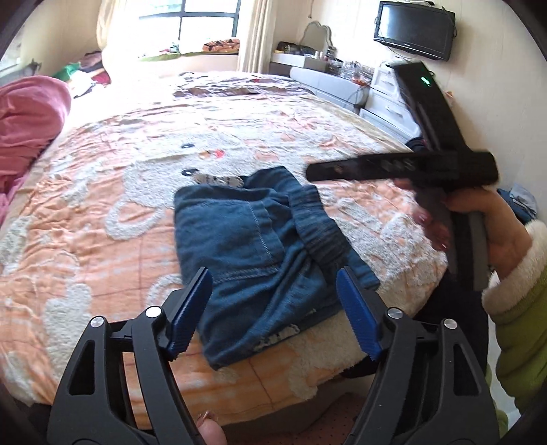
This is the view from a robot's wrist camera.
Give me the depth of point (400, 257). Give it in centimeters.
about 24.8 centimeters
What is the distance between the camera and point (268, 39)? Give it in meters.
about 2.062 meters
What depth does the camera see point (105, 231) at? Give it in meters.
about 0.221 meters
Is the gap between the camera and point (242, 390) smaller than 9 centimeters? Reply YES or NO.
NO
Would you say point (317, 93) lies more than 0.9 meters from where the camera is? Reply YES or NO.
YES
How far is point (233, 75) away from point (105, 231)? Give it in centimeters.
about 141.7 centimeters
